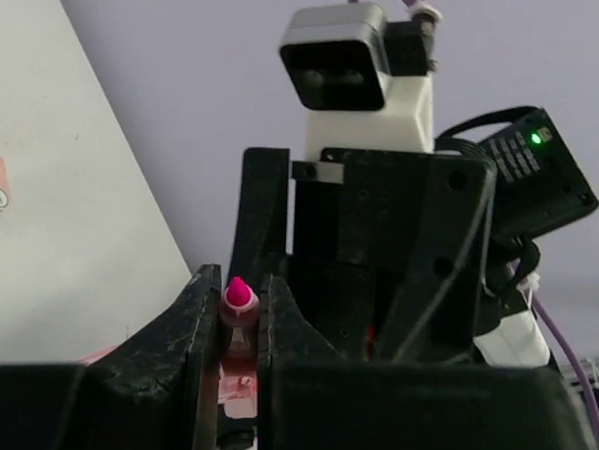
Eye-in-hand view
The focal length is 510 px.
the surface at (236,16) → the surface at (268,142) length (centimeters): 19.5
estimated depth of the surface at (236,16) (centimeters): 75.4
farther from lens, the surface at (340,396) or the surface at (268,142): surface at (268,142)
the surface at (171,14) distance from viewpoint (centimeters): 76.6
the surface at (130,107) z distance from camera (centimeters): 81.5
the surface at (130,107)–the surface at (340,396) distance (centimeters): 85.5
